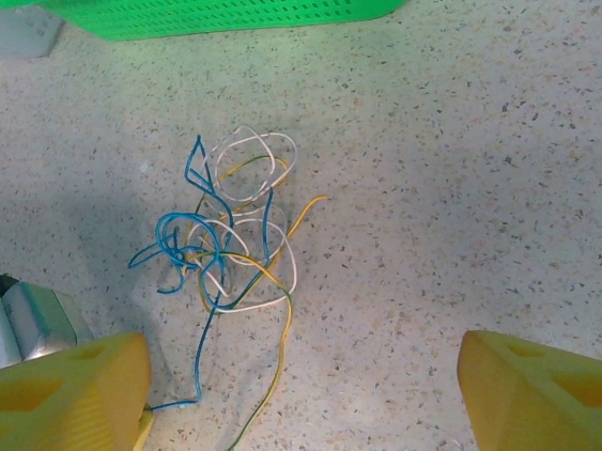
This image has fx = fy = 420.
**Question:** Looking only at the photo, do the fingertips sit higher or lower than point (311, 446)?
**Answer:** higher

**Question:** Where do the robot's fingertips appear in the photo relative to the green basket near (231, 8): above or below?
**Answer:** below

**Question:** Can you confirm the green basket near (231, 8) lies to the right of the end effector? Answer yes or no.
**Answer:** no

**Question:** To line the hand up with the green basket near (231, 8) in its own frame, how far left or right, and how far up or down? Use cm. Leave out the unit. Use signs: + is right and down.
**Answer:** (-4.7, -6.3)

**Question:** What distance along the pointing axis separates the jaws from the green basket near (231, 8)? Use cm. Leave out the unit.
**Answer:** 24.5

